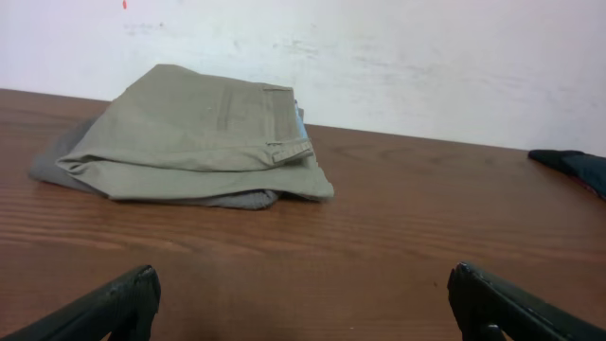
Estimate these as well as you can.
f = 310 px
the cloth near <259, 199> L/R of the fingertips: left
fingers to the cloth near <259, 199> forward along the approach axis: 24 cm
